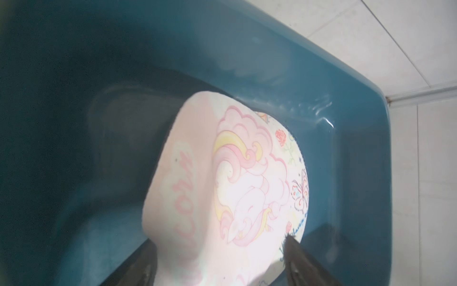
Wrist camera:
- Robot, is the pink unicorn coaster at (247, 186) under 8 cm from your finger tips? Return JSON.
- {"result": true}
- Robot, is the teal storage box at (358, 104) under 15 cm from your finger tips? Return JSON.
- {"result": false}
